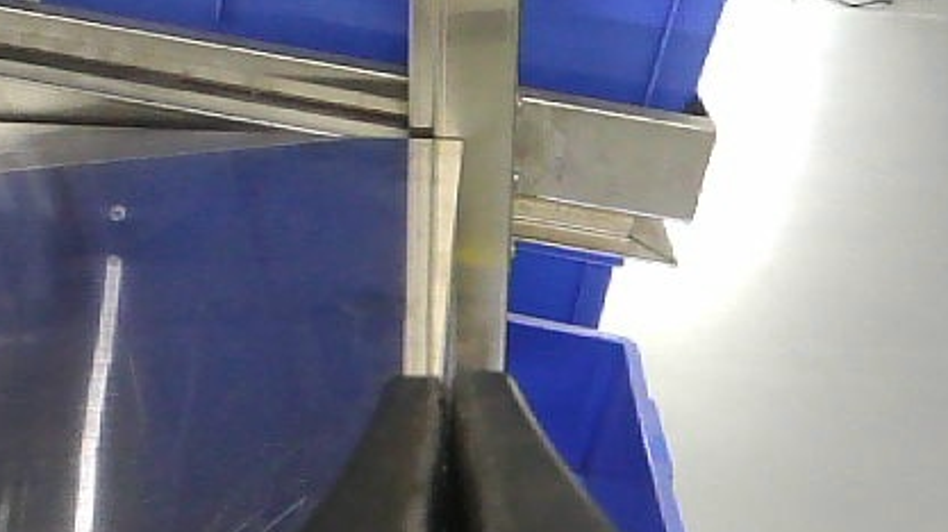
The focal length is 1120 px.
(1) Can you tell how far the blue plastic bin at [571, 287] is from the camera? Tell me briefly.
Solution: Roughly 136.9 cm.
